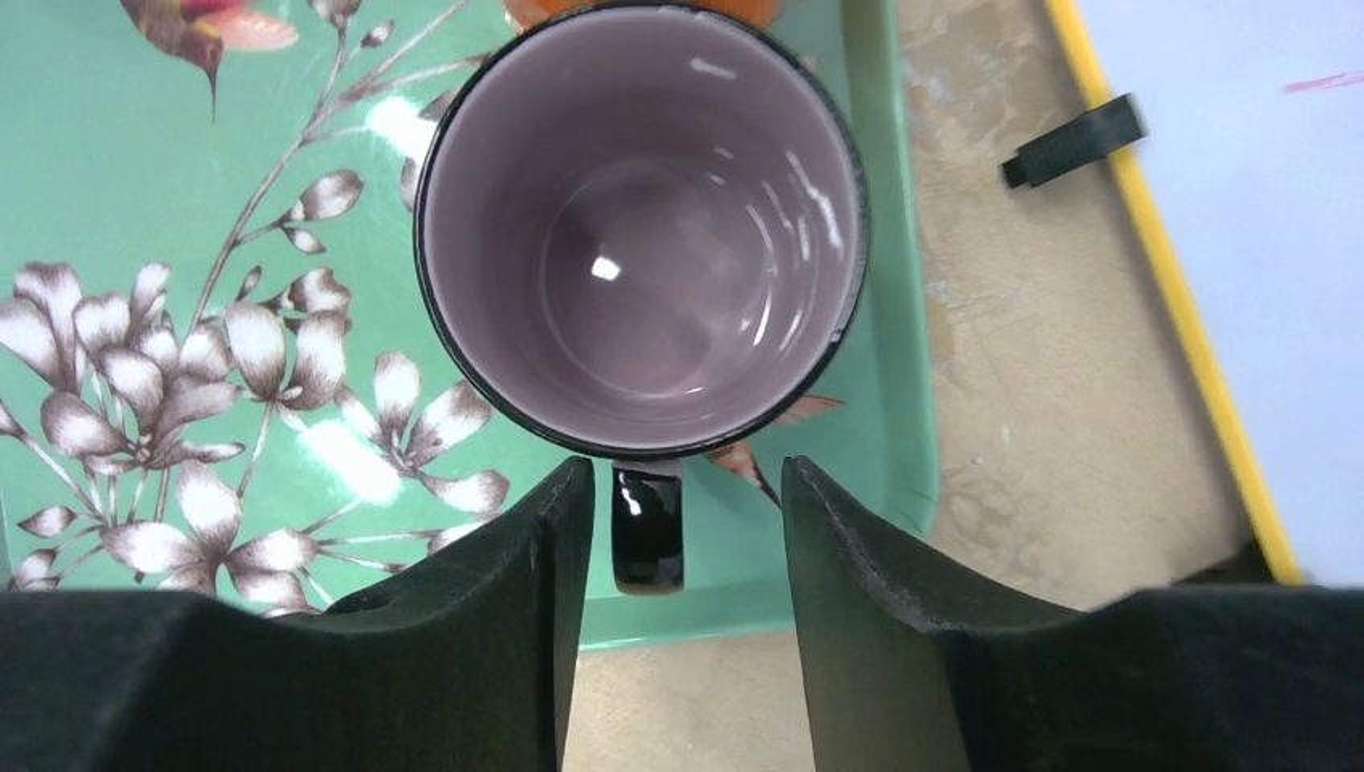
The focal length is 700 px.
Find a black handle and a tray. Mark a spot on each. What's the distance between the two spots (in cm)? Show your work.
Black handle: pixel (645, 489), depth ≈ 14.5 cm
Tray: pixel (206, 217), depth ≈ 21.8 cm
Difference in the image plane ≈ 16.3 cm
Depth difference = 21.8 - 14.5 = 7.3 cm
Distance = √(difference in the image plane² + depth difference²) = √(16.3² + 7.3²) = 17.9 cm
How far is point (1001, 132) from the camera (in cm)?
22.5
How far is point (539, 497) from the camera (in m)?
0.12
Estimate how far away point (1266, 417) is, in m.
0.20
